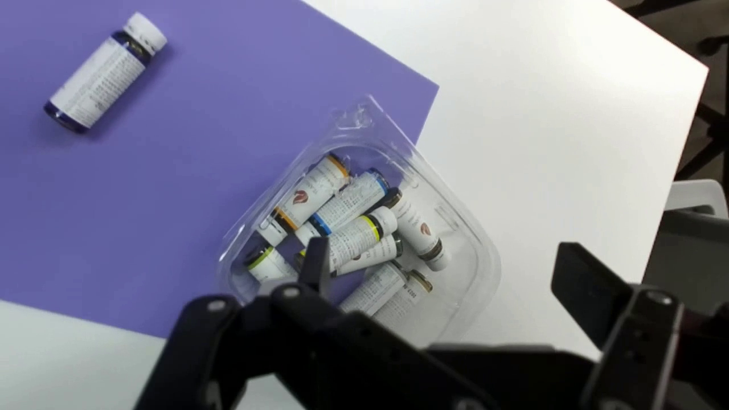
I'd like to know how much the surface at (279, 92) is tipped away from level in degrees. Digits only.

0

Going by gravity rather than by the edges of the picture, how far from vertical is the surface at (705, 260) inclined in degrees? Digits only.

71

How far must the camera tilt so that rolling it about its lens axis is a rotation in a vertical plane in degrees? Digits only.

67

